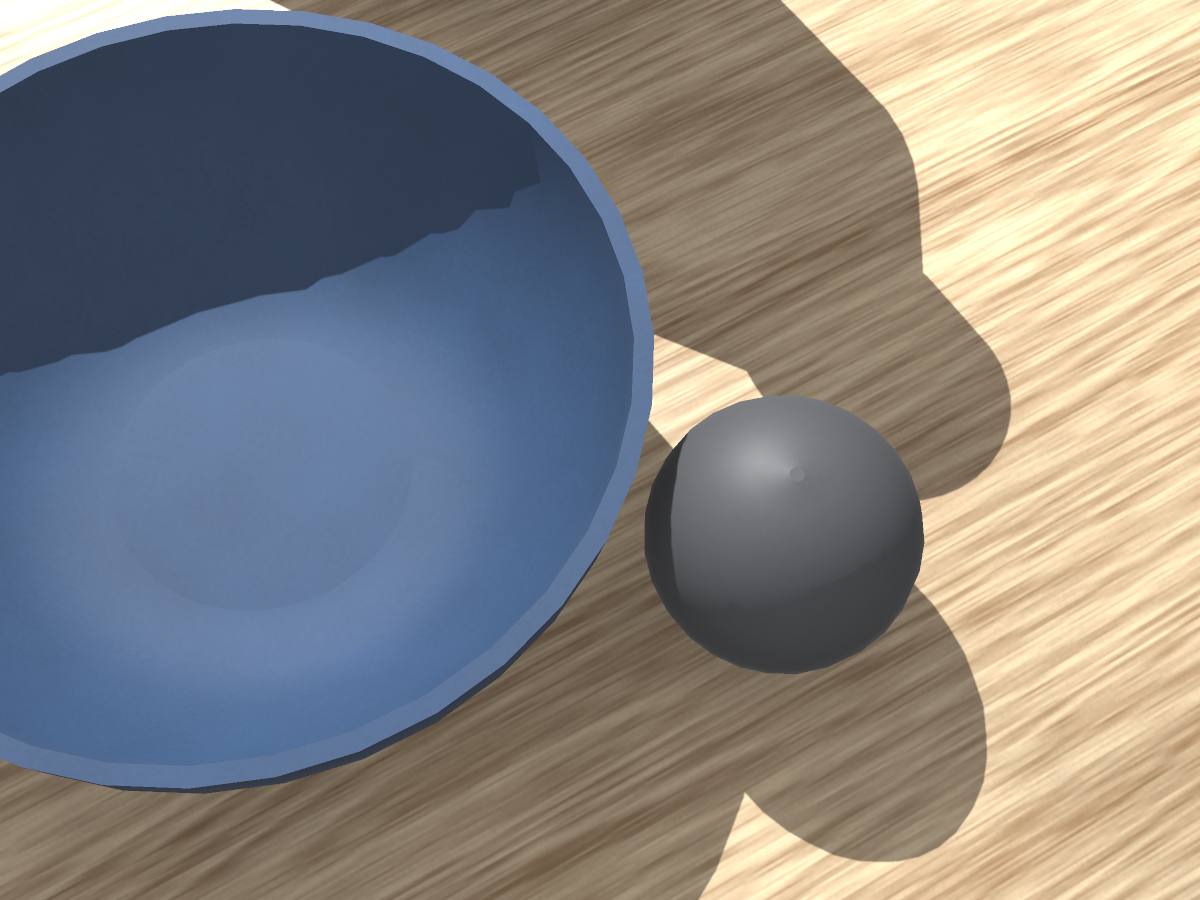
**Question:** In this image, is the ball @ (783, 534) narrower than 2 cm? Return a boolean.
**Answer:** False

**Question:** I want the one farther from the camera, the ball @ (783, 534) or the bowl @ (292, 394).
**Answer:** The bowl

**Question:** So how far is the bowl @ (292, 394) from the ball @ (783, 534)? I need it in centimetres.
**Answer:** 9.7 cm

